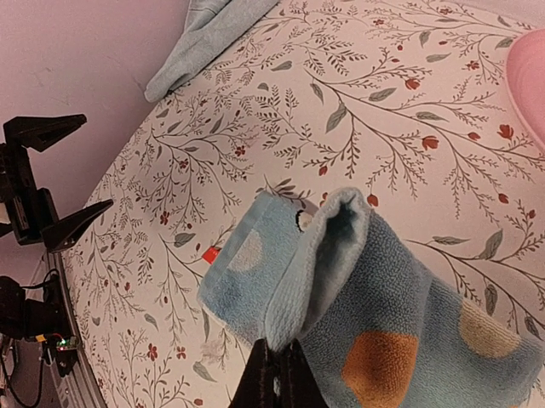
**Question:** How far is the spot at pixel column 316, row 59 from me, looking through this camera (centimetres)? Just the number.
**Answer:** 33.3

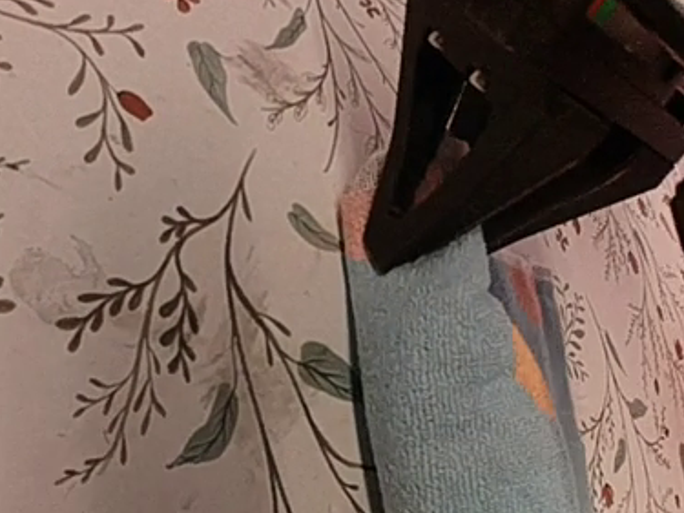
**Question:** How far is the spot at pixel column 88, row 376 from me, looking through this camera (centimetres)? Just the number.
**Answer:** 13.0

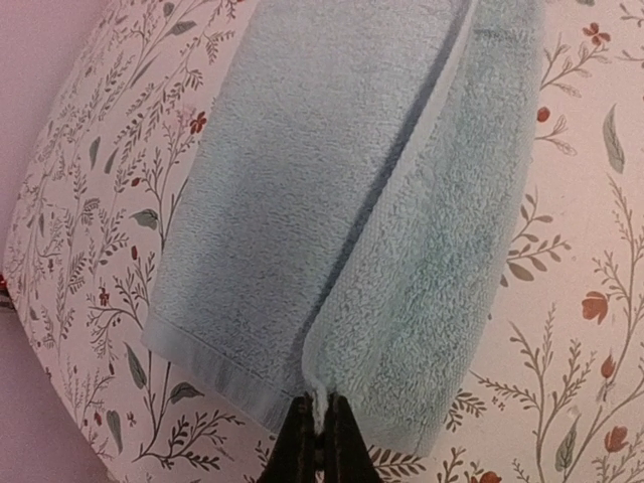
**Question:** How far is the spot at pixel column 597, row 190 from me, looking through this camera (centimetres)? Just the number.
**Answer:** 10.4

